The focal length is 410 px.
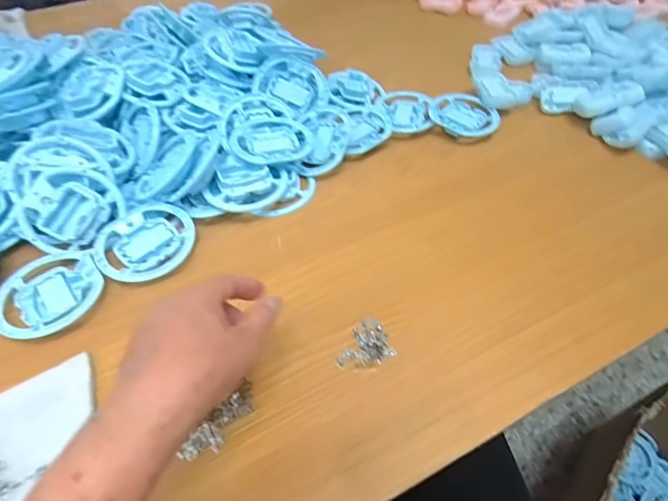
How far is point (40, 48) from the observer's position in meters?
0.628

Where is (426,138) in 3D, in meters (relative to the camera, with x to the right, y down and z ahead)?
(0.144, -0.173, 0.622)

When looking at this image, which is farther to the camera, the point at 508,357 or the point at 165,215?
the point at 165,215

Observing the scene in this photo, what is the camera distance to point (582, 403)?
3.470 ft

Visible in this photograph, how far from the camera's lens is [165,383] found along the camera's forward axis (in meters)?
0.245

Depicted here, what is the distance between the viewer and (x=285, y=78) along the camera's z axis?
618 mm

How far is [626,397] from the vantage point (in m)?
1.039

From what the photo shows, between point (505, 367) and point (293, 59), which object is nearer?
point (505, 367)

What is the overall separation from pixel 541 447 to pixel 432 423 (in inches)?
33.56

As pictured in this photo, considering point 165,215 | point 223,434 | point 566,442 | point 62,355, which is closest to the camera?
point 223,434

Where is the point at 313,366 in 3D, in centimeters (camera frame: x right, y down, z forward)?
(-1.8, 11.1, 39.9)

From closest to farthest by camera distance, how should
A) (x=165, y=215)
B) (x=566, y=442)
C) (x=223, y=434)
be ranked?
(x=223, y=434) → (x=165, y=215) → (x=566, y=442)

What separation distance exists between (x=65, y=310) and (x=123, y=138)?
252mm

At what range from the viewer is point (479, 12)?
848 mm

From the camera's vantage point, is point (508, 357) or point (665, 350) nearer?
point (508, 357)

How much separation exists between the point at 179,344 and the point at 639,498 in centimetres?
106.7

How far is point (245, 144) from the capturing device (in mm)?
555

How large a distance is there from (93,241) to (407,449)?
16.45 inches

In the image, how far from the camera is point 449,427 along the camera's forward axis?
0.353 meters

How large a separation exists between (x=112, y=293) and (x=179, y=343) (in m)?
0.262

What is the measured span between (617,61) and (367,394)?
0.681 m

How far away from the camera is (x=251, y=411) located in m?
0.380

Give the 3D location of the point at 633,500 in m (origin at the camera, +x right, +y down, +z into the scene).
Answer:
(0.656, 0.547, 0.832)
